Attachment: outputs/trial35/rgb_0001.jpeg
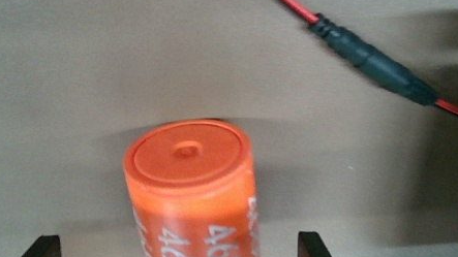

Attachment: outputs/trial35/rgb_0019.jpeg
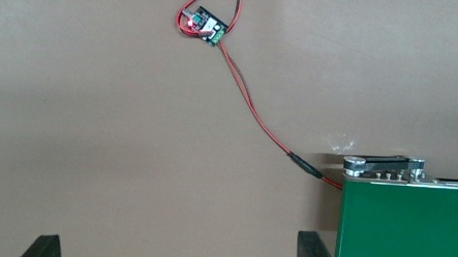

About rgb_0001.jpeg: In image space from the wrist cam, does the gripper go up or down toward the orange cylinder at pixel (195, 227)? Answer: up
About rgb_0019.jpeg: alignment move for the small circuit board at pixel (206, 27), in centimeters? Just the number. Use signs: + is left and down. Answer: (-0.9, -11.6)
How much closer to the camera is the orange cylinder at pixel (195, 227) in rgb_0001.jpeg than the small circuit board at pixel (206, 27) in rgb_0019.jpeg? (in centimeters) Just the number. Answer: 42.0
